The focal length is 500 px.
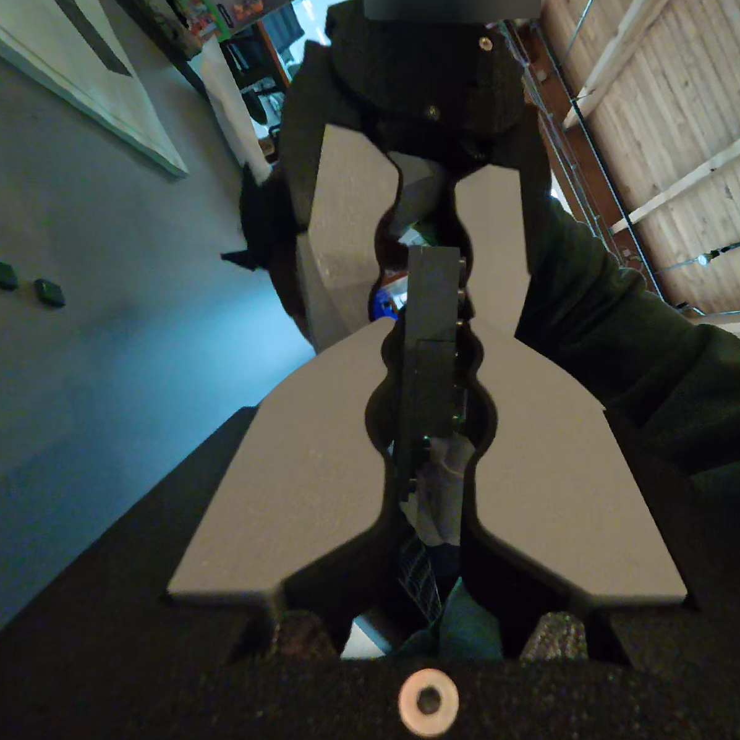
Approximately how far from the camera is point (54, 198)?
0.719ft

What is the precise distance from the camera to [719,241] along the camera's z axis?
385.7 centimetres

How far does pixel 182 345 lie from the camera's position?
0.262m

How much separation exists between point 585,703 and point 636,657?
1.1 centimetres

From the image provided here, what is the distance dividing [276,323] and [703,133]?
4.477 metres

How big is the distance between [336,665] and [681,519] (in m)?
0.052

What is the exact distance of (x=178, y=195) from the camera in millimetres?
361

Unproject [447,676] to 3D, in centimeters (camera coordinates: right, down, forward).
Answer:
(0.9, 3.1, 5.1)

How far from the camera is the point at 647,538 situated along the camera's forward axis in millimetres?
66

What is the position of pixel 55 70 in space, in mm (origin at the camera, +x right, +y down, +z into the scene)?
(-148, -145, 262)

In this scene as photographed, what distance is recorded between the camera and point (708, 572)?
0.199 feet

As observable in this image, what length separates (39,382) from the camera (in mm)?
166

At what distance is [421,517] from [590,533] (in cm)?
7.8

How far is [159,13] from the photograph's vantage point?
54.0cm

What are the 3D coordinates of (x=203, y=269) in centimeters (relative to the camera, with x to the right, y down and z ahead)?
(-10.3, -6.5, 34.0)

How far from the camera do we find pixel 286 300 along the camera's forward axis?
174mm
